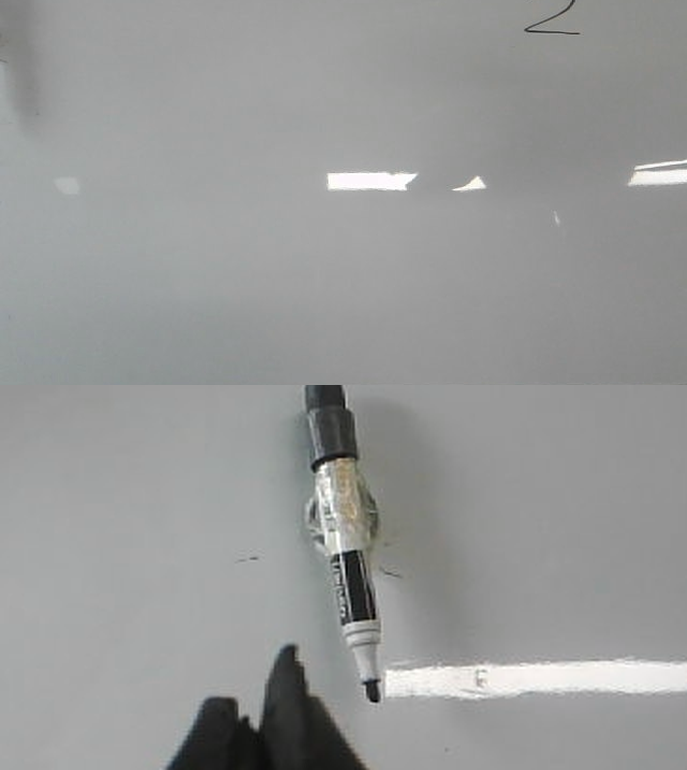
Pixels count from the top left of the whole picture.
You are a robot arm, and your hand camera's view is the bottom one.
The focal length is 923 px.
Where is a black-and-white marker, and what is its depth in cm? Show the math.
Position in the image: (342, 534)
Edges: (312, 536), (378, 535)
Size in pixels = √((378 − 312)² + (536 − 535)²) = 66 px
Actual size ≈ 2.6 cm
Depth = focal length × actual size ÷ size in pixels = 923 × 2.6 ÷ 66 = 36.4 cm
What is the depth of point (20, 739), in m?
0.379
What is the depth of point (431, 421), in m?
0.395
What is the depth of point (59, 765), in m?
0.376
